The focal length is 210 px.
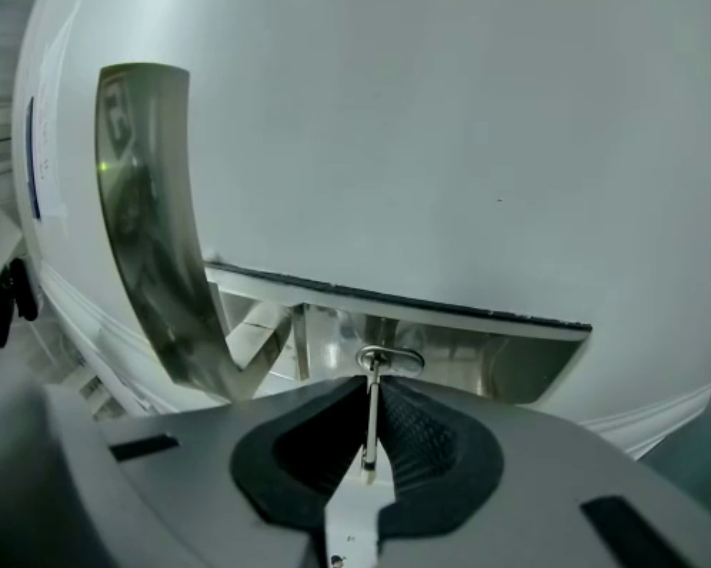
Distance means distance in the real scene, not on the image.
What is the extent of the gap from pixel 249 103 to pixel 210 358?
12.8cm

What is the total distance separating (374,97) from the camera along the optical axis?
6.6 cm

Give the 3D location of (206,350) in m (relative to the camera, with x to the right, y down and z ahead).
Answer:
(-0.079, 0.035, 0.101)

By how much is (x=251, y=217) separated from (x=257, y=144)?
34 millimetres

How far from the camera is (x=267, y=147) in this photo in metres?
0.083

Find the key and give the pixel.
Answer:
[371, 438]

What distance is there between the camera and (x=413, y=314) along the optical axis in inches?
4.58

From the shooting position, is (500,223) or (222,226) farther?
(222,226)

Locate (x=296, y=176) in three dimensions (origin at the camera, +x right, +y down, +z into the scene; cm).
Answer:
(-2.6, -4.6, 8.7)

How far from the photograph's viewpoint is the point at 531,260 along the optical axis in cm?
8.1

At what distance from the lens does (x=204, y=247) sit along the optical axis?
0.377ft

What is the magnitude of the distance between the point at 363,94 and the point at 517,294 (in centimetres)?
11.3

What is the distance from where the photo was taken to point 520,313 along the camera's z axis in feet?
0.312

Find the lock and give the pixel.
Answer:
(393, 360)

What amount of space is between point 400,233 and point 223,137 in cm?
9.6

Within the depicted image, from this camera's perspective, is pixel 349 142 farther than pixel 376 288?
No

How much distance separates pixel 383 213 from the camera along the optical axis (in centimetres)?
8.7

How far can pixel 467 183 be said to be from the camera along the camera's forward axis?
0.243 ft
